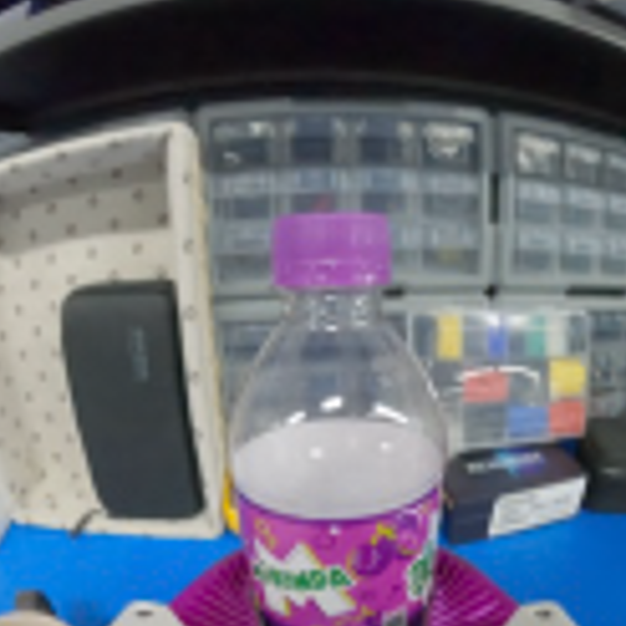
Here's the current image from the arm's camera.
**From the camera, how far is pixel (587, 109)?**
Depth: 49.1 centimeters.

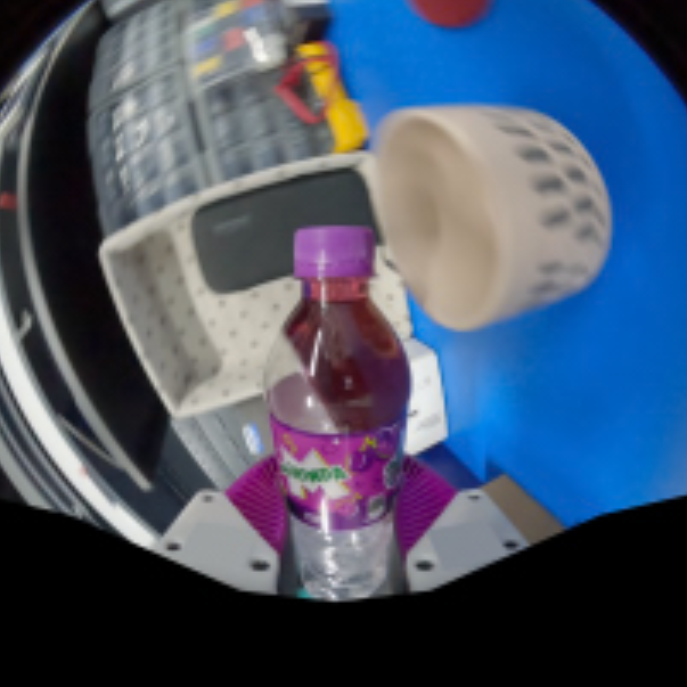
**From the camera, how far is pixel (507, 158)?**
Depth: 6.5 centimeters.

